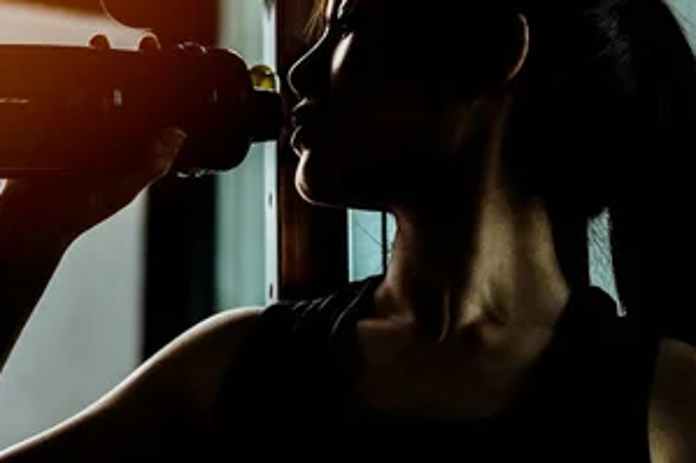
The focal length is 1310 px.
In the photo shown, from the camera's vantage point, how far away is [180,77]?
688mm

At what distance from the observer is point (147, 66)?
68cm

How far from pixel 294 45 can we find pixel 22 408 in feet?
2.55

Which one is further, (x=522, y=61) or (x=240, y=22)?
(x=240, y=22)

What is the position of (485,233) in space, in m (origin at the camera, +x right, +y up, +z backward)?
(0.08, 0.00, -0.73)

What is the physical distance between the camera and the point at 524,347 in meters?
0.71

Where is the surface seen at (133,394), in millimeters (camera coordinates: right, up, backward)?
(-120, -91, -726)

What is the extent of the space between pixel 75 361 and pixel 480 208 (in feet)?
3.11

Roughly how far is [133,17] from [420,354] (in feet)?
0.79

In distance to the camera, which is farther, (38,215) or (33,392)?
(33,392)

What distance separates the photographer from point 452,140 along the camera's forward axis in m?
0.72

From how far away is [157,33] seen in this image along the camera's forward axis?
2.30 ft

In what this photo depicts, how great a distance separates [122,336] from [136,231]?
124mm

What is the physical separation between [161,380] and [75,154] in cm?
14

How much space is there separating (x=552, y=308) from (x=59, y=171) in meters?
0.28

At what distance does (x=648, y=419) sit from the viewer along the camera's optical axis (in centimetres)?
68

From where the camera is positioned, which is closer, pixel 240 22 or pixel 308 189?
pixel 308 189

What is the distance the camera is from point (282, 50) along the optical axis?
0.95 meters

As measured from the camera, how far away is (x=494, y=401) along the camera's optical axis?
0.69m

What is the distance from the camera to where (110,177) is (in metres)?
0.71

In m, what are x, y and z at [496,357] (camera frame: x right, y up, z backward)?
(0.08, -0.07, -0.71)
